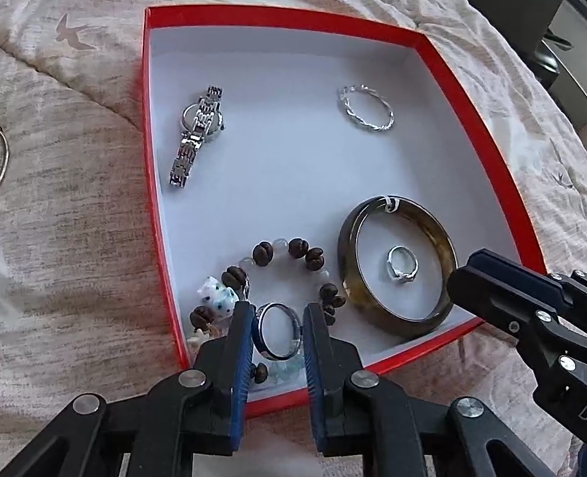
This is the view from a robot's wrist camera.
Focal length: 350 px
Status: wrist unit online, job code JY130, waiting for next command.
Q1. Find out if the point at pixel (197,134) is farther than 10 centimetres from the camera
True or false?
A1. True

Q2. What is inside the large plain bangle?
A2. A small silver ring is lying inside the bangle.

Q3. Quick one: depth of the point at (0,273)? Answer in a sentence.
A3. From the lens, the point at (0,273) is about 11 centimetres away.

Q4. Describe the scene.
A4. A box with a white inside and red rim sits on a wrinkled, greyish cloth and holds several pieces of jewellery. Black gripper fingers reach in at the bottom, near some beads and a ring. More black mechanical parts show at the right.

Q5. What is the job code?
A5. JY130

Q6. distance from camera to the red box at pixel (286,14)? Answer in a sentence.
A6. The red box at pixel (286,14) sits 19 centimetres from the camera.

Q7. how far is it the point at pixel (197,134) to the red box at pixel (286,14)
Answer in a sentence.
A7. The point at pixel (197,134) and the red box at pixel (286,14) are 10 centimetres apart.

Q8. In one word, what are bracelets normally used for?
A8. Adornment

